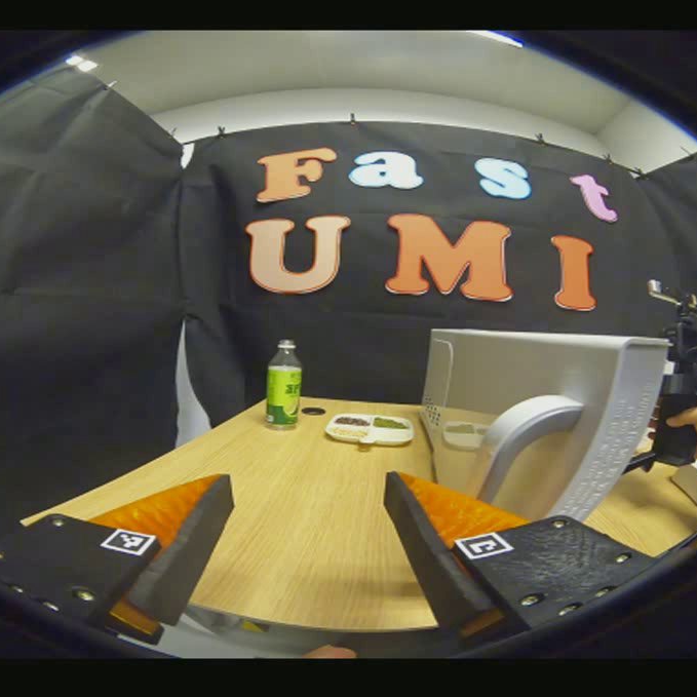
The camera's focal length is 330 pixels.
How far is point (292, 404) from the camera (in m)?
0.591
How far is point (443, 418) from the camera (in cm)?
42.9
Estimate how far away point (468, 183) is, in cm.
87.7
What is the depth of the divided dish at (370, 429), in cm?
62.7
